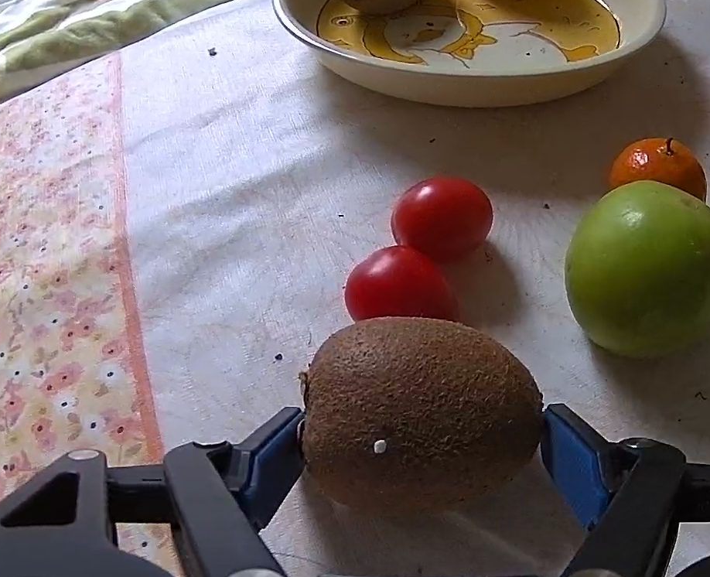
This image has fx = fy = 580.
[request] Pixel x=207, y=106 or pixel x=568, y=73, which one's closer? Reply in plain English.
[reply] That's pixel x=568, y=73.
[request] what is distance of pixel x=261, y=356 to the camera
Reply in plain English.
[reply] Pixel x=261, y=356 sits about 18.4 centimeters away.
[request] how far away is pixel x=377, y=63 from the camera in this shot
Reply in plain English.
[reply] The camera is 20.9 centimeters from pixel x=377, y=63.
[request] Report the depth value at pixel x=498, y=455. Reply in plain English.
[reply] 12.1 centimeters or so.
